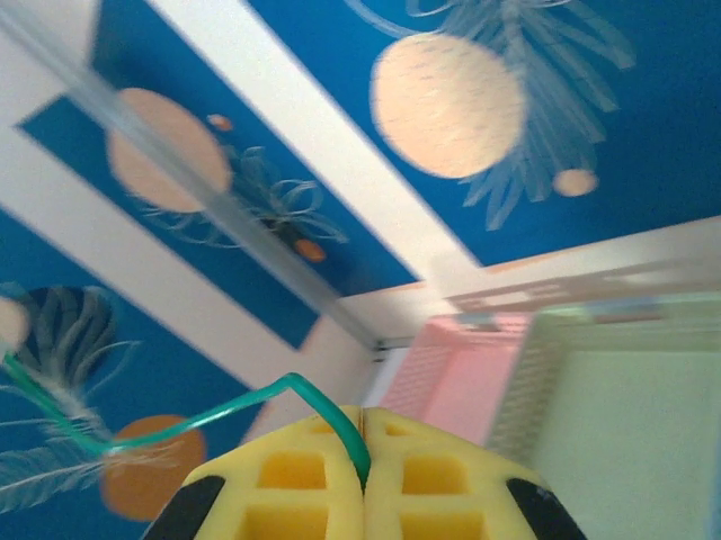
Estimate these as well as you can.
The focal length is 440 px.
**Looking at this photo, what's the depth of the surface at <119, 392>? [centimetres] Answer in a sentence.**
It's 70.8 cm away.

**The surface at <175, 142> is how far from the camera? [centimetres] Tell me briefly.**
Looks like 77.9 cm.

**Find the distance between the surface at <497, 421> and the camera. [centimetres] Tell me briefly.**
Approximately 50.0 cm.

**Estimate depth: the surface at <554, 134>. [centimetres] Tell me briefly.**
43.2 cm or so.

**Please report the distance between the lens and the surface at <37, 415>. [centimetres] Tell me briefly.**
64.3 cm, roughly.

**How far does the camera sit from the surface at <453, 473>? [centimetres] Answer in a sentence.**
The camera is 7.1 cm from the surface at <453, 473>.

